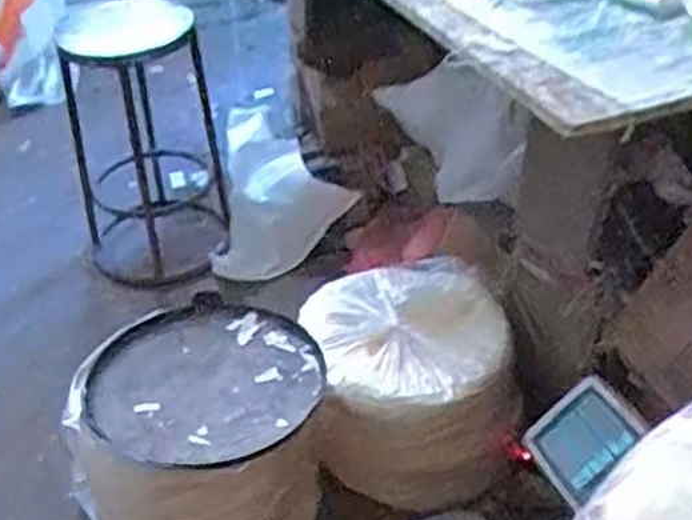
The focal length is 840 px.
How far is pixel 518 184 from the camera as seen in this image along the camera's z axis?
1529 mm

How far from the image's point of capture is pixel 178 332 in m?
1.501

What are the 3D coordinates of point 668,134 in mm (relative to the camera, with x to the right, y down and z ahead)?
(448, -174, 1255)

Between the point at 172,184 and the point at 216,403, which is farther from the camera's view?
the point at 172,184

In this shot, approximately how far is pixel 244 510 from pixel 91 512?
0.342 metres

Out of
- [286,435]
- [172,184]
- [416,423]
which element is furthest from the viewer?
[172,184]

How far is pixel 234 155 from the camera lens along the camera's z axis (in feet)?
7.106

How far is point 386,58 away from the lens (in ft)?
6.469

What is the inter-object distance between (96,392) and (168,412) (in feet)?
0.432

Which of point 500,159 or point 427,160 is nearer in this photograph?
point 500,159

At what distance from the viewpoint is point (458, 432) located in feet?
4.818

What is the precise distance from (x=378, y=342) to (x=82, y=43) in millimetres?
1217

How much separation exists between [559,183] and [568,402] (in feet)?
1.236

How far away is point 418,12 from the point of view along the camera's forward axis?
1.247 metres

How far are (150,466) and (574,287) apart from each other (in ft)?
2.504

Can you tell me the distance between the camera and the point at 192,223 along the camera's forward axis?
7.077ft

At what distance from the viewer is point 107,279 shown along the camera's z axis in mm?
2187

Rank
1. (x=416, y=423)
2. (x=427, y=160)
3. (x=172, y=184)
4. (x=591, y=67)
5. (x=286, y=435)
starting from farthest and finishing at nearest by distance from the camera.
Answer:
(x=172, y=184), (x=427, y=160), (x=416, y=423), (x=286, y=435), (x=591, y=67)

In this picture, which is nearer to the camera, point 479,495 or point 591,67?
point 591,67

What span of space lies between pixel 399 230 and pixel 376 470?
2.661 feet

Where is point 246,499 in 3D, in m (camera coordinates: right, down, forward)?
(-0.164, 0.393, 1.350)

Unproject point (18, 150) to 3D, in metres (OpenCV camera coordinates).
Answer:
(-1.099, -0.370, 2.746)

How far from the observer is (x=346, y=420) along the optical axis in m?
1.390
